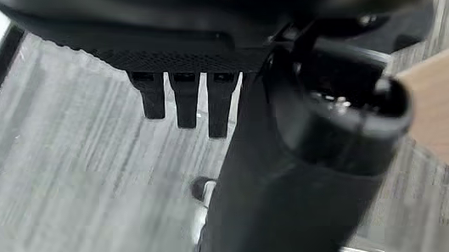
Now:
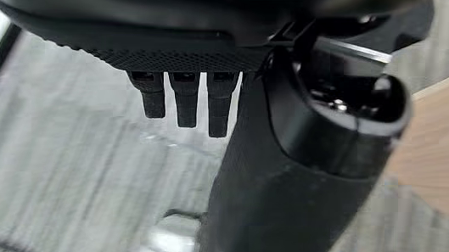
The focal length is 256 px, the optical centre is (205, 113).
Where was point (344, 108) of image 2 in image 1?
on the gripper
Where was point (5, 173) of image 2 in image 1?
[32, 146]
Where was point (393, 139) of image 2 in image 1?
on the gripper
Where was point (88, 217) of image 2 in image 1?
[120, 186]
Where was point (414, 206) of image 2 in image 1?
[427, 165]
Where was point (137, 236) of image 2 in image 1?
[169, 202]
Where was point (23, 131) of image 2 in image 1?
[48, 105]
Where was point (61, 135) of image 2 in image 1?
[87, 107]
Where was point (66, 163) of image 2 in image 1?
[94, 134]
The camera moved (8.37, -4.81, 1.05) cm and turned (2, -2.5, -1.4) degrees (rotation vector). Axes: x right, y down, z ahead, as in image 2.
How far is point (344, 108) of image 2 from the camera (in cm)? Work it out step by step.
Same point in image 1: it moves with the camera, so can't triangulate
Depth by eye: about 5.3 cm
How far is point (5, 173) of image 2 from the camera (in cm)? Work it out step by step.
Same point in image 1: (32, 146)
Lens distortion: small
Without the rotation = (32, 146) rotated by (-2, 2.5, 1.4) degrees = (46, 150)
Parallax in x = 46 - 5 = 41 px
Pixels from centre = 46 - 205 = -159 px
Depth = (focal length * move right - pixels from centre * move ahead) / parallax = (256 * 8.37 - (-159) * 1.05) / 41 = (2142.72 - (-166.95)) / 41 = 2309.67 / 41 = 56.3 cm
